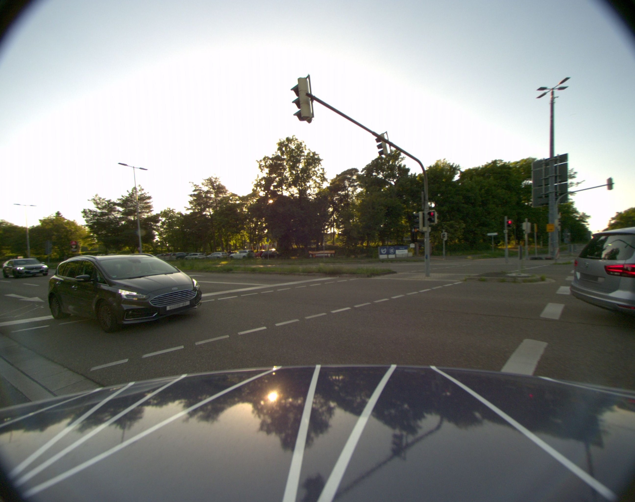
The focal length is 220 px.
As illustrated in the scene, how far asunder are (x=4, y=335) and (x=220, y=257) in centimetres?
3841

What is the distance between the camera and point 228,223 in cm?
5319

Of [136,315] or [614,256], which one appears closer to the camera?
[614,256]

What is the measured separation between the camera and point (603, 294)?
3435 millimetres

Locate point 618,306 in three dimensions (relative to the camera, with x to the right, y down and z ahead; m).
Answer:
(4.47, 0.79, 3.32)

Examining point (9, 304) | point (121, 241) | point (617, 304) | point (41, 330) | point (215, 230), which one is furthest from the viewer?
point (215, 230)

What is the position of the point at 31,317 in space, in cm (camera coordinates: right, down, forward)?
(-880, 195, 683)

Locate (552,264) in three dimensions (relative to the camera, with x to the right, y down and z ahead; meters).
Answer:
(4.28, 0.20, 4.07)

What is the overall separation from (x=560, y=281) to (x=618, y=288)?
2.02 feet

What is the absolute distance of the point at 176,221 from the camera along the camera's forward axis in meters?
64.3

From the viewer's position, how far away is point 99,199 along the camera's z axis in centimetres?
4159

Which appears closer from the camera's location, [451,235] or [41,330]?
[41,330]

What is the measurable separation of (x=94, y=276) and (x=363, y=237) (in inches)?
1042

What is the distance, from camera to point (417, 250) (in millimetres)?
38739

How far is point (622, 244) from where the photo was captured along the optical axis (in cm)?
349

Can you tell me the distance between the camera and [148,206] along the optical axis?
4530 centimetres

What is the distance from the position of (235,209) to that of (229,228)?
5.15 meters

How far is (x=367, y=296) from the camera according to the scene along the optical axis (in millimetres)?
7395

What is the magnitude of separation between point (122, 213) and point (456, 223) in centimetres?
5701

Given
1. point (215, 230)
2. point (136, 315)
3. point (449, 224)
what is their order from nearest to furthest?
1. point (136, 315)
2. point (449, 224)
3. point (215, 230)

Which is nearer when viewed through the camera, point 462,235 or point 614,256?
point 614,256

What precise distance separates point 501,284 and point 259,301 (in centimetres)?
897

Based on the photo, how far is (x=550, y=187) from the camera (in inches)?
750
